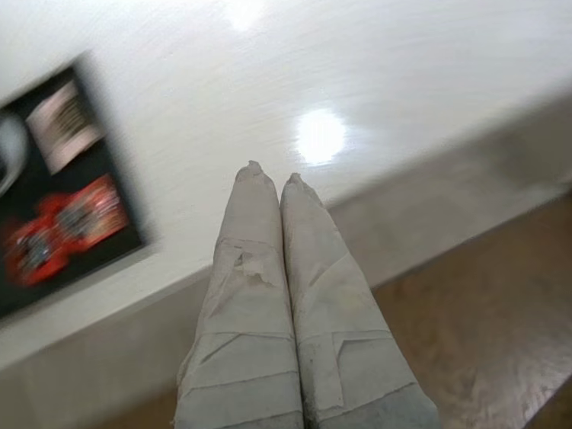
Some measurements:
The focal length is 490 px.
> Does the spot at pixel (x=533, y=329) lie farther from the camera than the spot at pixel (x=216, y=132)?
Yes.
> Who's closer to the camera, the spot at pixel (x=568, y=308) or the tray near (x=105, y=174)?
the tray near (x=105, y=174)
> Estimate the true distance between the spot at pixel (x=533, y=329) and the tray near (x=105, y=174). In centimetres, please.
Around 112.1 centimeters.
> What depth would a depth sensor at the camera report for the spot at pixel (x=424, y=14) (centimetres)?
About 49.6 centimeters from the camera.
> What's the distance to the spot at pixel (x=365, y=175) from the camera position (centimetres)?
The spot at pixel (x=365, y=175) sits about 46.8 centimeters away.
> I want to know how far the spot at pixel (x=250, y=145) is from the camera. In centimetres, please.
Roughly 49.3 centimeters from the viewpoint.
